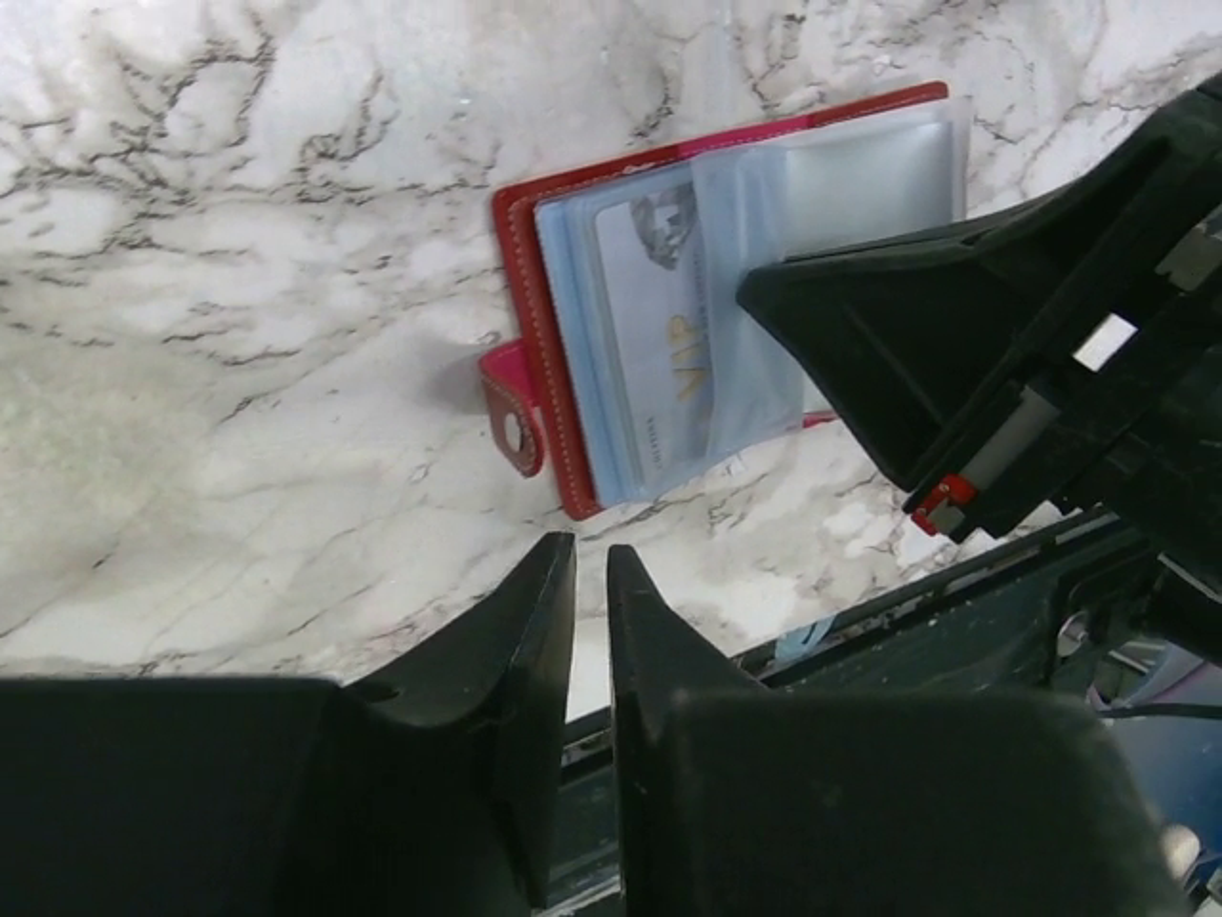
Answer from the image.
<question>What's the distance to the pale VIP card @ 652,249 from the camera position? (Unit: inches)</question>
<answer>8.3</answer>
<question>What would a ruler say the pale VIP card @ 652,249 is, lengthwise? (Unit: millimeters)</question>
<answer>83</answer>
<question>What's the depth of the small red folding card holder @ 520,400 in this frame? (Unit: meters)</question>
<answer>0.177</answer>
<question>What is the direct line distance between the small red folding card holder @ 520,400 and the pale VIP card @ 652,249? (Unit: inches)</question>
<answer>2.6</answer>
